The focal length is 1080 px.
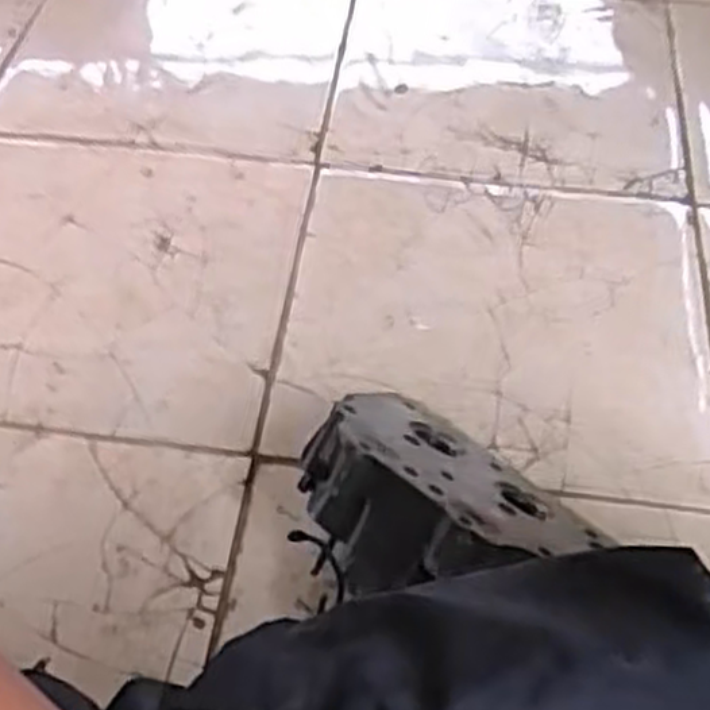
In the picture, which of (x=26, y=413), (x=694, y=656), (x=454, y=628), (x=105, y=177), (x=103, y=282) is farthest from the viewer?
(x=105, y=177)

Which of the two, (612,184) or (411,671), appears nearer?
(411,671)

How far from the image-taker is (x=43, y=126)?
126.6 cm

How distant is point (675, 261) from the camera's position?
3.681 feet

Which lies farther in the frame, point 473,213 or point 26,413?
point 473,213

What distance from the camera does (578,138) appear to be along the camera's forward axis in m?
1.227

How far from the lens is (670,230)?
46.89 inches

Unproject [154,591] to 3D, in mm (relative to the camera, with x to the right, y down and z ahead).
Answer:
(-162, 190, 858)

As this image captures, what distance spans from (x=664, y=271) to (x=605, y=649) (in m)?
0.797

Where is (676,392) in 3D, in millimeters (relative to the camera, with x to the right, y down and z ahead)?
(285, 34, 989)

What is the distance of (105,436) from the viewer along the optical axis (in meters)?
0.927

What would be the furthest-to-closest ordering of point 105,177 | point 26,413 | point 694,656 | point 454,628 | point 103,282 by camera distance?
point 105,177
point 103,282
point 26,413
point 454,628
point 694,656

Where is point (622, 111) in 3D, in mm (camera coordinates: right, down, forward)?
(313, -287, 1310)

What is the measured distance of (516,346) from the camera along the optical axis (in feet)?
3.549

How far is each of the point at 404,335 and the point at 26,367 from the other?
1.170 ft

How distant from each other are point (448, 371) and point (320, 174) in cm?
34.5

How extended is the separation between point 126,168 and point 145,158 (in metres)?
0.024

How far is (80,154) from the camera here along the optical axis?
4.083 ft

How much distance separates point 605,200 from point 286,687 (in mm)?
940

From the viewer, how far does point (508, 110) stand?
1231 millimetres

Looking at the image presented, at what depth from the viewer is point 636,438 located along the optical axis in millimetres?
1015

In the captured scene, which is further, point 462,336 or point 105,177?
point 105,177

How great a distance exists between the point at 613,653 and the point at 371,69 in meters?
1.162
